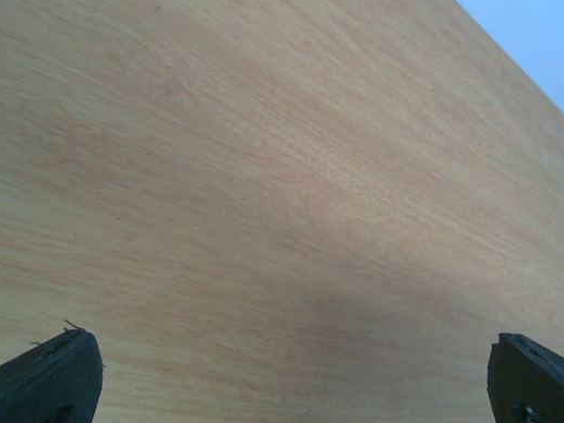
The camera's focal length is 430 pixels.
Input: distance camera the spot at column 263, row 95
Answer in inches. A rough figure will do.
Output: 12 in
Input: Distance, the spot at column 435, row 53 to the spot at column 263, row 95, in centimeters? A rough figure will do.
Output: 27 cm
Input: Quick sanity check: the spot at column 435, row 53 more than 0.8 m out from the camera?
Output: no
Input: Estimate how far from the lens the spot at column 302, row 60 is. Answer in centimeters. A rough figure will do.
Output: 35 cm
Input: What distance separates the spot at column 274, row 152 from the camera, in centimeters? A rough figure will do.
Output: 31 cm
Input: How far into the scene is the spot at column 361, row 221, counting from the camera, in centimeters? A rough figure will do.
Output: 35 cm
